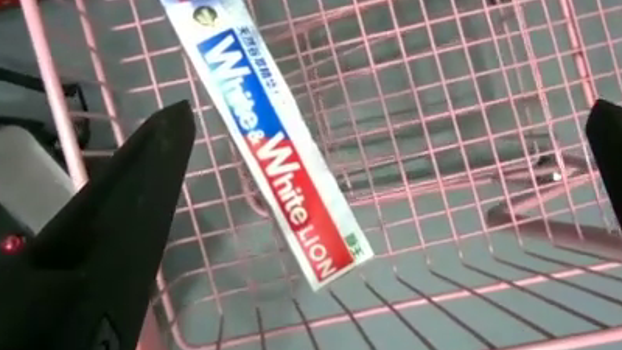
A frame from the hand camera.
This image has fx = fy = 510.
1. Tell me how far into the scene pixel (3, 137) sits, measured from the camera. Answer in centimetres.
75.2 centimeters
2. What's the as-the-crow-flies distance from pixel (3, 137) to pixel (64, 58), in centimetres?
28.0 centimeters
3. Answer this for the image: pixel (5, 103) closer to the camera than pixel (33, 150)?
no
4. I need to know which of pixel (286, 55) and pixel (263, 178) is farther from the camera.
pixel (286, 55)
5. Estimate the camera's range to pixel (64, 58). Answer in centimetres.
97.6 centimeters
